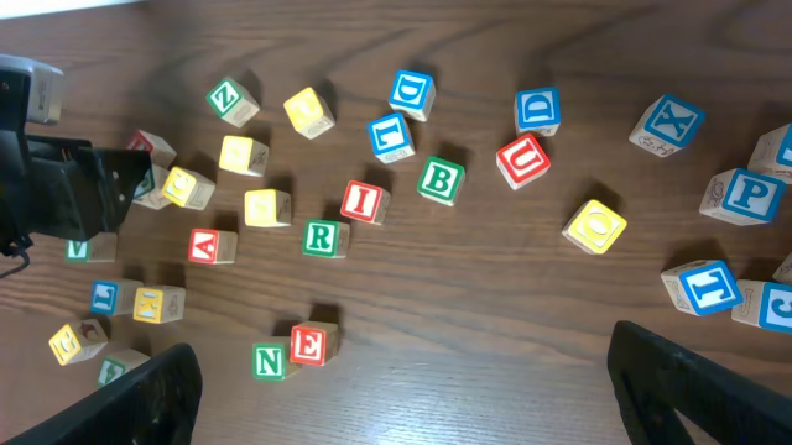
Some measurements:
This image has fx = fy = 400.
Query: Give an estimate of the distance between the cube at pixel column 595, row 228 and the yellow block at pixel column 303, row 106.
A. 46.6 centimetres
B. 14.0 centimetres
C. 25.5 centimetres
D. 7.7 centimetres
Result: C
Query: Before the grasp: does the cube at pixel column 595, row 228 fit within a 5.4 centimetres grip aperture?
A. No
B. Yes
Result: B
Query: is the yellow block at pixel column 303, row 106 thinner than 1.9 centimetres across
A. Yes
B. No
Result: B
Query: Which is closest to the camera between the cube at pixel column 595, row 228 and the yellow block at pixel column 303, row 106?
A. the cube
B. the yellow block
Result: A
